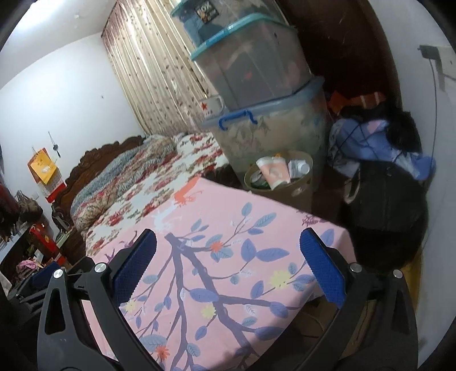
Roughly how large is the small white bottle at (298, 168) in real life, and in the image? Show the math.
Physical size ≈ 5.0 cm
Edge pixels: (295, 159), (302, 177)
Apparent size = √((302 - 295)² + (177 - 159)²) = 19 px
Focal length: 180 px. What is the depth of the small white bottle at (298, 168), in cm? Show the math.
Depth = focal length · physical size / apparent size = 180 · 5.0 / 19 = 47.4 cm
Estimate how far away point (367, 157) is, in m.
0.56
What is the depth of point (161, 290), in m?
0.28
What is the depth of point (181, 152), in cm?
166.2
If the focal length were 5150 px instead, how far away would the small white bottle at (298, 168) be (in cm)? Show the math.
Depth = focal length · physical size / apparent size = 5150 · 5.0 / 19 = 1355.3 cm
